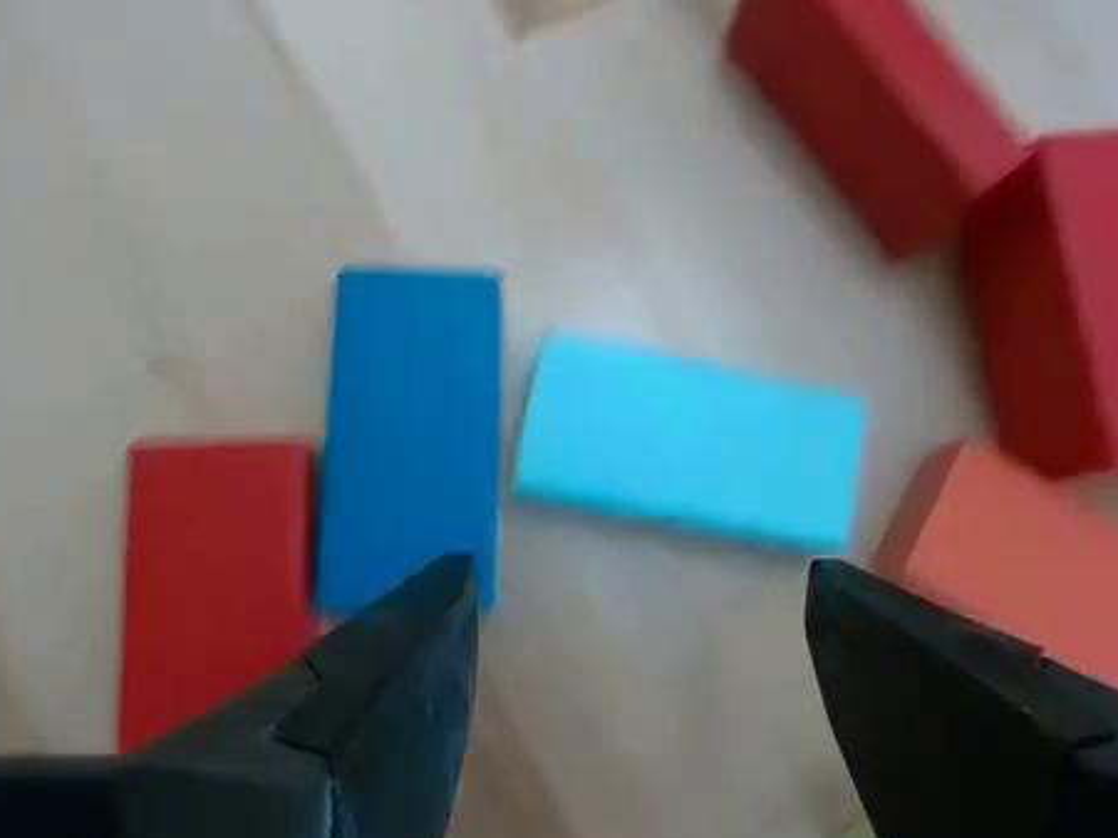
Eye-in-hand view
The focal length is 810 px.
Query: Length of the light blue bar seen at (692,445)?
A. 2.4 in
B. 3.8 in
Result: A. 2.4 in
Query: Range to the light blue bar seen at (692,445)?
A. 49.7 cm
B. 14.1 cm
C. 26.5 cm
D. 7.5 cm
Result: B. 14.1 cm
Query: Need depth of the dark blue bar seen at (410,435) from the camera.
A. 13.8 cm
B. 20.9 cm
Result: A. 13.8 cm
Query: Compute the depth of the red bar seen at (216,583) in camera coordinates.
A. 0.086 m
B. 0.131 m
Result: B. 0.131 m
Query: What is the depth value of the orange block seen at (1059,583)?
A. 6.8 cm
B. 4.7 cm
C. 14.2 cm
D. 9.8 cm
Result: C. 14.2 cm
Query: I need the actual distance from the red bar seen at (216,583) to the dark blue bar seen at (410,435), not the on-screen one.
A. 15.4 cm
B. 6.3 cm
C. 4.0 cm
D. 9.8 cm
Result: C. 4.0 cm
